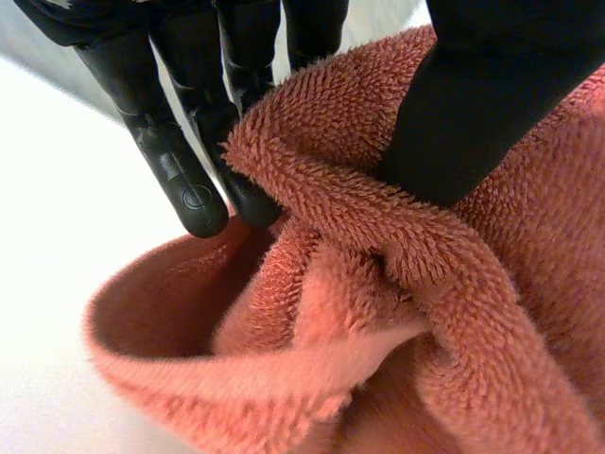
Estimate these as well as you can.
Give me the depth of the spot at pixel (17,142). (Unit: inches) Digits only. -> 14.9
Range to the spot at pixel (63,382)? (Unit: inches) Digits only. -> 17.3
Depth comparison between the spot at pixel (10,230) and the spot at pixel (32,75): which is farther? -> spot at pixel (32,75)
Give me the range from the camera to the spot at pixel (54,422). (Unit: inches) Digits only. -> 17.8
Roughly how far is the spot at pixel (10,230) from the spot at pixel (32,75) in the actual scene? (Unit: inches) Digits only. -> 8.0
Range to the spot at pixel (8,113)? (Unit: inches) Digits only. -> 15.4
What depth would a depth sensor at the camera report for the spot at pixel (72,218)? (Unit: inches) Digits only. -> 15.1
